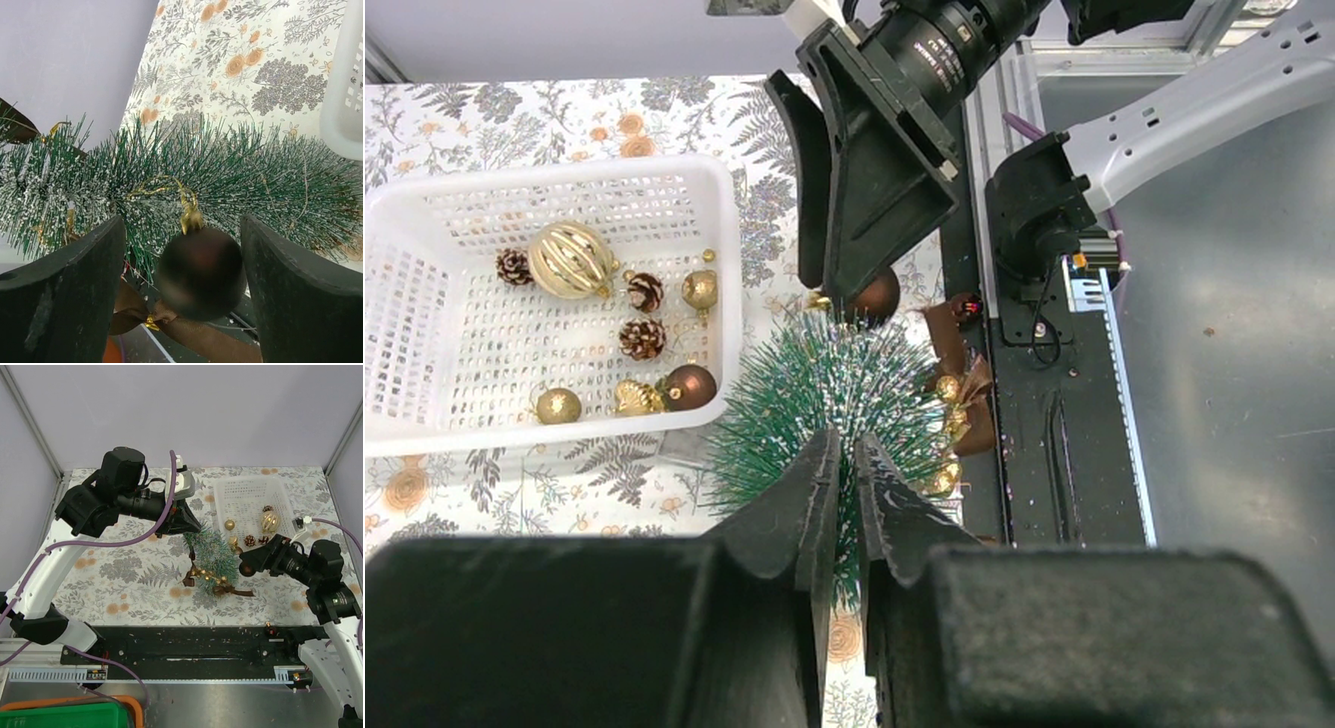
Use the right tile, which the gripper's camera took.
Measured across, the ribbed gold ball at (x=571, y=259) comes to 0.081 m.
The estimated depth of the ribbed gold ball at (x=571, y=259) from the camera is 0.557 m.
